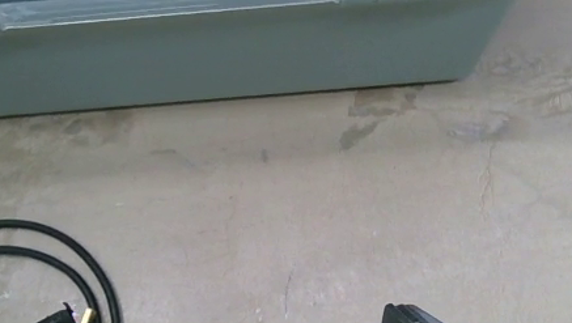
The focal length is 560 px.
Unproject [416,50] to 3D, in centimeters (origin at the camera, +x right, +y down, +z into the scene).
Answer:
(8.4, -7.1, 37.6)

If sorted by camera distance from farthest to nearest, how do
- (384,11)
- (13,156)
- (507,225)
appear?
1. (13,156)
2. (507,225)
3. (384,11)

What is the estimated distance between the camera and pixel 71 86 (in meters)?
0.38

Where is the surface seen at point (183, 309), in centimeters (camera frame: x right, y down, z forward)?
(-6.1, 8.8, 32.7)

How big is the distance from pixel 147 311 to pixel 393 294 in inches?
5.79

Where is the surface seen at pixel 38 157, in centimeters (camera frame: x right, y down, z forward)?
(-17.3, -0.3, 38.8)

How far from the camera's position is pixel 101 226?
0.36 m

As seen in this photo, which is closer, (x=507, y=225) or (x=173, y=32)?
(x=173, y=32)

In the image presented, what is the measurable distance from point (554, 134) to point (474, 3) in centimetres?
11.9

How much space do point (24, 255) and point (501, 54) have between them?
36.7 cm

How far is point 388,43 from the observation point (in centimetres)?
36.6

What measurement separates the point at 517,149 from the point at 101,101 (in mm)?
288

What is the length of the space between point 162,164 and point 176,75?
0.197 ft

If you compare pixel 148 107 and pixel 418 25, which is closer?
pixel 418 25

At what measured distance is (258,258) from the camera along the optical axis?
345 millimetres

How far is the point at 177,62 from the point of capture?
36.3 centimetres

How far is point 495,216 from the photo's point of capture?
36.0 centimetres

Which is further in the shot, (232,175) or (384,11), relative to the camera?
(232,175)

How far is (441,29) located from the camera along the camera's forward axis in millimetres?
357

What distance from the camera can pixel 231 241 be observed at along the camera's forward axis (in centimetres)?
35.1

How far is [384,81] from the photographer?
406mm

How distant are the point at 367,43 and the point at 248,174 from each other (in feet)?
0.37

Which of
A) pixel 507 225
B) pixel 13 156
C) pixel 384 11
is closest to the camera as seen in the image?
pixel 384 11
